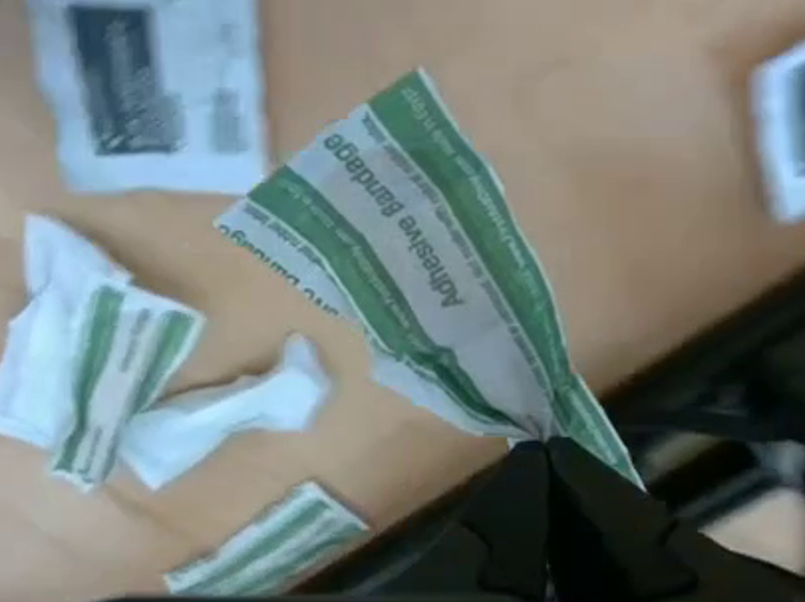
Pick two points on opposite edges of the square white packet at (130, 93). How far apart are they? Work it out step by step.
Actual size ≈ 5.6 cm
Edge pixels: (44, 93), (263, 93)
Apparent size = 263 - 44 = 219 px
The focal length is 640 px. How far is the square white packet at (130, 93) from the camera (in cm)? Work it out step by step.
Depth = focal length * actual size / apparent size = 640 * 5.6 / 219 = 16.4 cm
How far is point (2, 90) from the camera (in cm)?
16.5
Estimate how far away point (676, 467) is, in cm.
24.1
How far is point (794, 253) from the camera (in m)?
0.216
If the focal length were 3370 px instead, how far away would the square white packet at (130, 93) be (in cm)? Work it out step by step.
Depth = focal length * actual size / apparent size = 3370 * 5.6 / 219 = 86.2 cm
